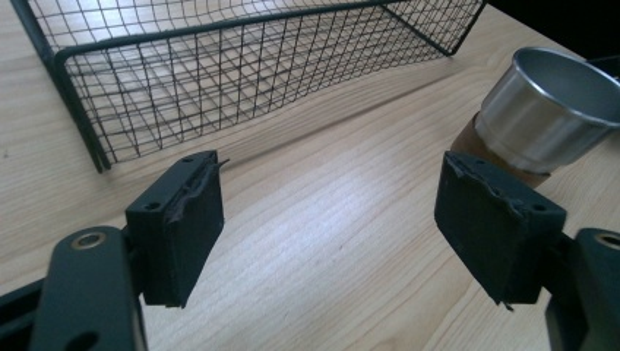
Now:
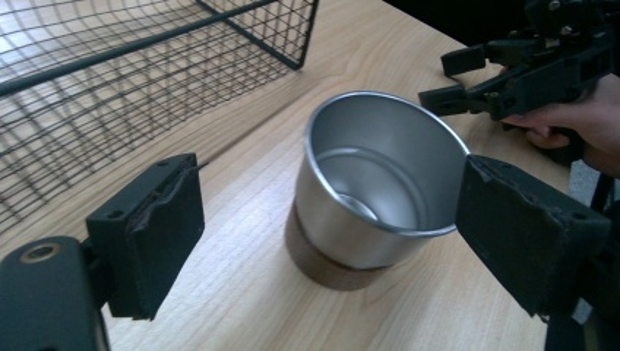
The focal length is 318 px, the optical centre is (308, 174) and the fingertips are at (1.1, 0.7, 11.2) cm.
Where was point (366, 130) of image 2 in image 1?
[546, 79]
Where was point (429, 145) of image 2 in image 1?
[592, 95]
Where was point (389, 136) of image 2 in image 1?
[563, 84]
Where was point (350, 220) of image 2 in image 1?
[547, 109]
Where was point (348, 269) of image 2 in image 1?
[513, 169]
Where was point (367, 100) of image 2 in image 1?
[549, 58]
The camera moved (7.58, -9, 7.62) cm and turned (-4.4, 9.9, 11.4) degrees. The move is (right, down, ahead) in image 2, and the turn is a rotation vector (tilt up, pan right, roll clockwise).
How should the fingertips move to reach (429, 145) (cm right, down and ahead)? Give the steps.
In image 1: (592, 95)
Lens distortion: small
Without the rotation = (592, 95) rotated by (4.4, -9.9, -11.4) degrees = (491, 35)
Parallax in y = 35 - 145 = -110 px
Pixels from centre = 35 - 174 = -139 px
Depth = (focal length × move down - pixels from centre × move ahead) / parallax = (318 × (-9) - (-139) × 7.62) / (-110) = (-2862 - (-1059.18)) / (-110) = -1802.82 / (-110) = 16.4 cm
Right of the camera = (x - centre x) × depth / focal length = (429 - 308) × 16.4 / 318 = 6.2 cm
Down from the camera = (y - centre y) × depth / focal length = (145 - 174) × 16.4 / 318 = -1.5 cm
Offset = (right, down, depth) - fingertips = (6.2, -1.5, 16.4) - (1.1, 0.7, 11.2) = (5.1, -2.2, 5.2) cm
Between the fingers? no
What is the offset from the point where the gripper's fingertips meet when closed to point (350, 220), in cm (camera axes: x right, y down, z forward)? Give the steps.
In image 1: (547, 109)
Lens distortion: small
Without the rotation = (547, 109) rotated by (4.4, -9.9, -11.4) degrees = (457, 54)
Parallax in y = 54 - 220 = -166 px
Pixels from centre = 54 - 174 = -120 px
Depth = (focal length × move down - pixels from centre × move ahead) / parallax = (318 × (-9) - (-120) × 7.62) / (-166) = (-2862 - (-914.4)) / (-166) = -1947.6 / (-166) = 11.7 cm
Right of the camera = (x - centre x) × depth / focal length = (350 - 308) × 11.7 / 318 = 1.5 cm
Down from the camera = (y - centre y) × depth / focal length = (220 - 174) × 11.7 / 318 = 1.7 cm
Offset = (right, down, depth) - fingertips = (1.5, 1.7, 11.7) - (1.1, 0.7, 11.2) = (0.4, 1.0, 0.5) cm
Between the fingers? maybe
